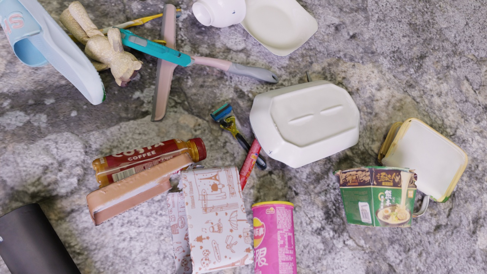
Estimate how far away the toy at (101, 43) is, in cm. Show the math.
Opposite edges: (71, 2), (130, 80)
True span parallel to the image plane: about 16.7 cm
Span in the image = sqrt((130 - 71)^2 + (80 - 2)^2) = 98 px
Focal length: about 350 px
Depth = focal length * true span / span in the image = 350 * 16.7 / 98 = 59.6 cm
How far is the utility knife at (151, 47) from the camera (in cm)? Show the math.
Opposite edges: (120, 34), (191, 64)
True span parallel to the image plane: about 13.9 cm
Span in the image = sqrt((191 - 120)^2 + (64 - 34)^2) = 77 px
Depth = focal length * true span / span in the image = 350 * 13.9 / 77 = 63.2 cm
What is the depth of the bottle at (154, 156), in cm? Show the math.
Opposite edges: (95, 175), (204, 145)
True span parallel to the image plane: about 18.3 cm
Span in the image = sqrt((204 - 95)^2 + (175 - 145)^2) = 113 px
Depth = focal length * true span / span in the image = 350 * 18.3 / 113 = 56.7 cm
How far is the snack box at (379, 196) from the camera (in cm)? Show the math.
Opposite edges: (339, 189), (416, 189)
True span parallel to the image plane: about 14.1 cm
Span in the image = 416 - 339 = 77 px
Depth = focal length * true span / span in the image = 350 * 14.1 / 77 = 64.1 cm
